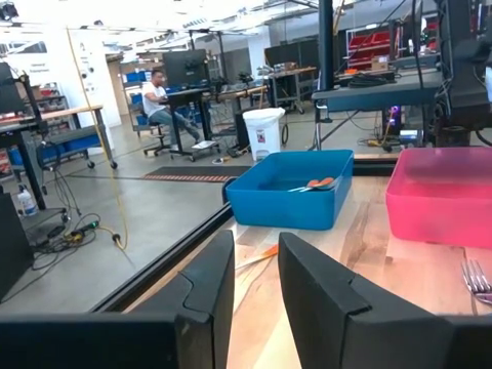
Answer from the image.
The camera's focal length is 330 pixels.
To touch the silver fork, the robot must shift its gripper 26 centimetres to the right, 16 centimetres down and 19 centimetres forward.
